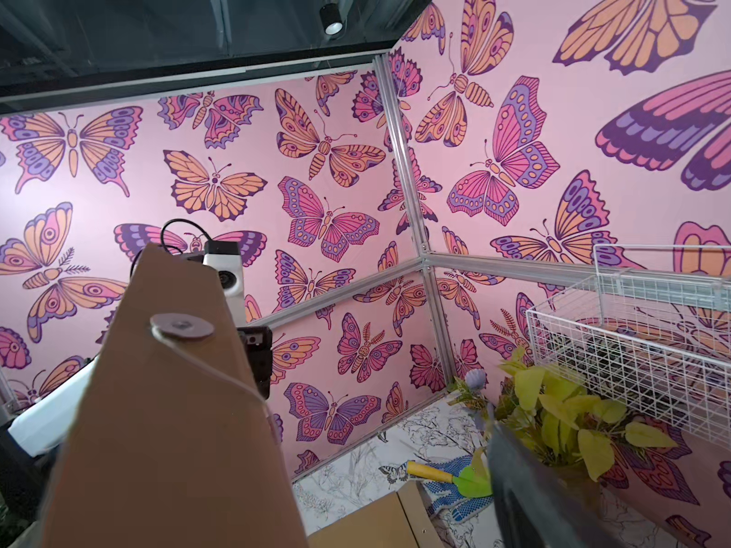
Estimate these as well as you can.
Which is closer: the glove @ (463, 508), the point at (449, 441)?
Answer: the glove @ (463, 508)
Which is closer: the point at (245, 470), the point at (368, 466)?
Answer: the point at (245, 470)
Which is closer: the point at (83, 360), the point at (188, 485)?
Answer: the point at (188, 485)
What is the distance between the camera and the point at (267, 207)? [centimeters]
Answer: 79.8 centimetres
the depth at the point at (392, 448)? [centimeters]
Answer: 82.0 centimetres
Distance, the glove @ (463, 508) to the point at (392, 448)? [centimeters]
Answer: 24.0 centimetres
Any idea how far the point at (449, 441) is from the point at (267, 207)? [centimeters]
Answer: 72.8 centimetres
